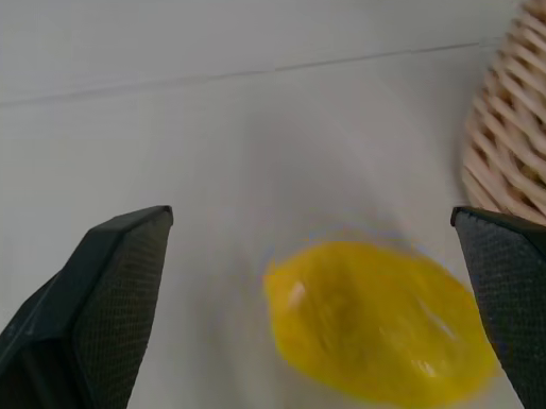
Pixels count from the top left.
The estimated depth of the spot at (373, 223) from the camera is 0.185 m.
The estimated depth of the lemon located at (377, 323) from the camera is 0.139 m.
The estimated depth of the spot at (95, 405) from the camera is 0.065 m.
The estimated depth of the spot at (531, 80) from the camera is 0.152 m.
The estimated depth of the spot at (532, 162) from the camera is 0.154 m.
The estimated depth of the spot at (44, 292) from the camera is 0.065 m.
